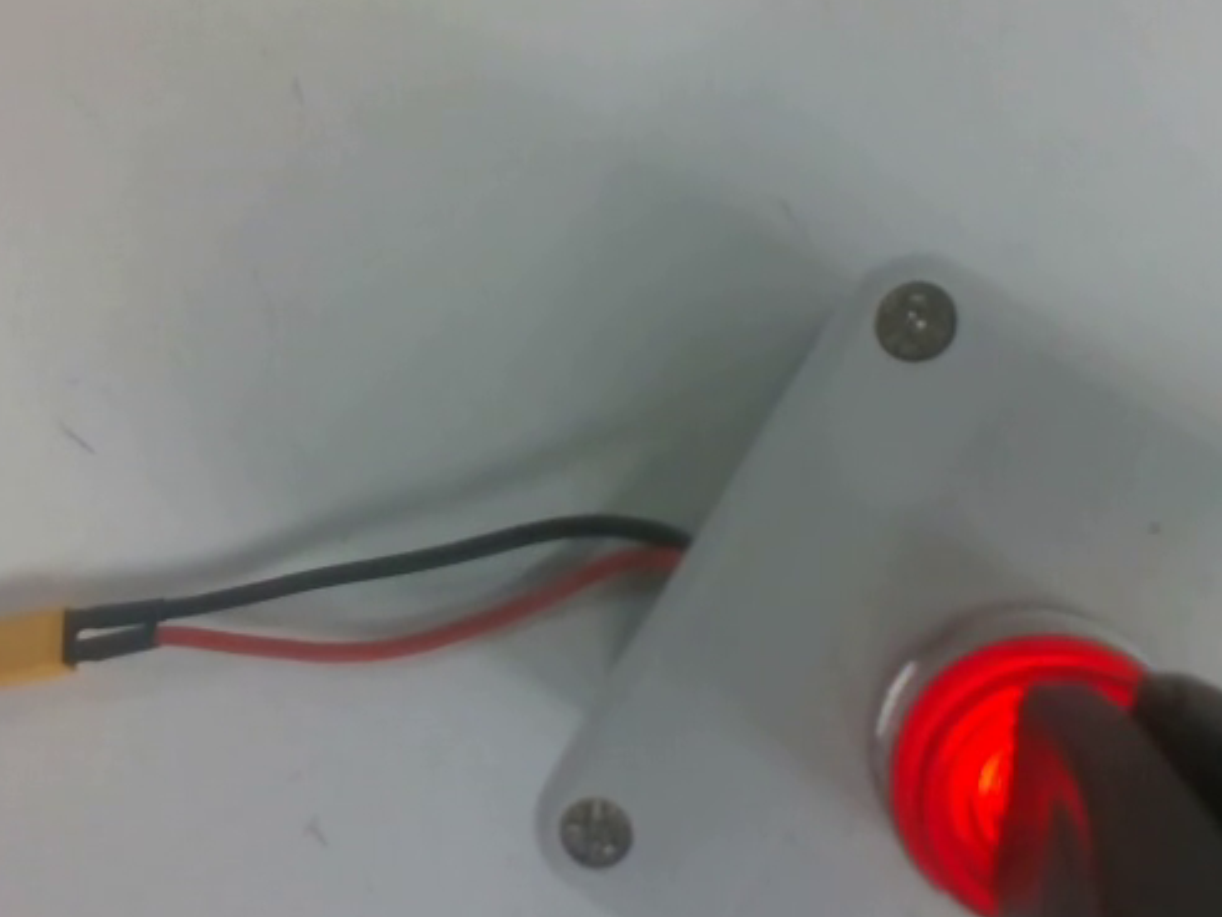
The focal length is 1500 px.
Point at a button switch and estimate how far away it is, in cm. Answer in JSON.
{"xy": [954, 754], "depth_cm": 12.9}
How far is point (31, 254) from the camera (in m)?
0.231
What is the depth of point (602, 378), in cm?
21.8
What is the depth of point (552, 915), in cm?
22.4
